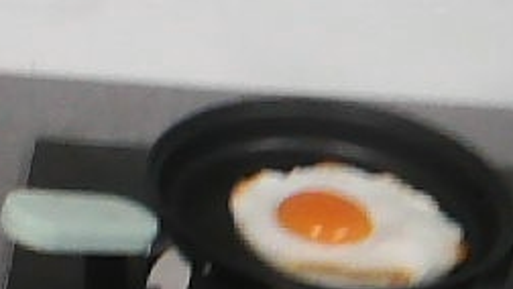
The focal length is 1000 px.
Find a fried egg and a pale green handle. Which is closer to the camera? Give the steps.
Fried egg: pixel (336, 224), depth: about 43.9 cm
Pale green handle: pixel (55, 222), depth: about 36.2 cm
Depths: 36.2 < 43.9
Closer: pale green handle
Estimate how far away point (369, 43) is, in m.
0.702
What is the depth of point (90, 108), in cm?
68.2
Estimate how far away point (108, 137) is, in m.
0.648
